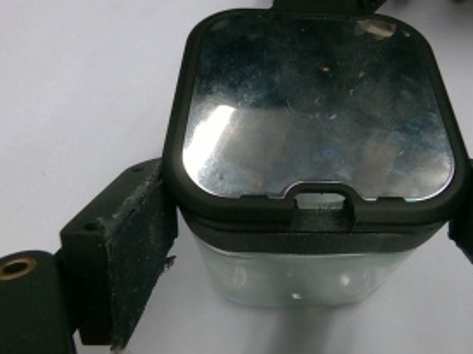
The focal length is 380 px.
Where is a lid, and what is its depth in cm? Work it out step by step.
Position in the image: (313, 113)
Opposite edges: (175, 109), (449, 109)
Apparent size = 449 - 175 = 274 px
True size ≈ 6.1 cm
Depth = focal length * true size / apparent size = 380 * 6.1 / 274 = 8.5 cm
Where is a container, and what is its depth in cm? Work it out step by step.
Position in the image: (315, 156)
Opposite edges: (164, 158), (465, 158)
Apparent size = 465 - 164 = 301 px
True size ≈ 6.2 cm
Depth = focal length * true size / apparent size = 380 * 6.2 / 301 = 7.8 cm
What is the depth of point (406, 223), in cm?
7.1
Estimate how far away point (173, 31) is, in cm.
24.1
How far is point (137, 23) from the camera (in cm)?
24.5
